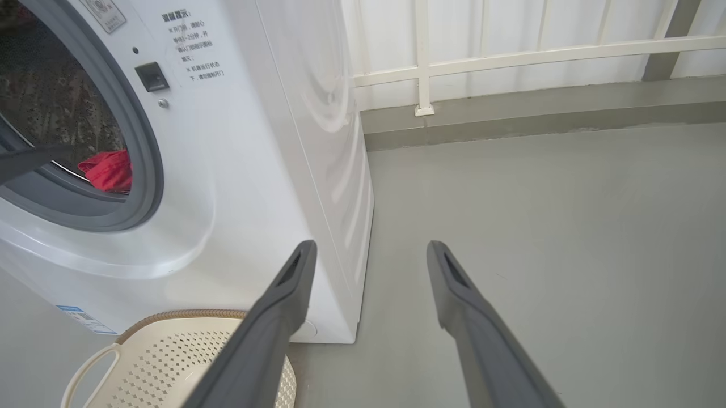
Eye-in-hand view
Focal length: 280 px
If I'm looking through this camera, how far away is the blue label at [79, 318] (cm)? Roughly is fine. Looks like 54 cm.
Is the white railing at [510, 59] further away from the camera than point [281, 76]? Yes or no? Yes
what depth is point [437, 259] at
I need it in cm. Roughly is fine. Estimated at 10 cm.
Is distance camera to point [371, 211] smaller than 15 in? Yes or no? No
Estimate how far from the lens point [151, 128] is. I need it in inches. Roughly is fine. Looks like 10 in.
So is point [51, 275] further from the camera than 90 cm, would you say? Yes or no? No
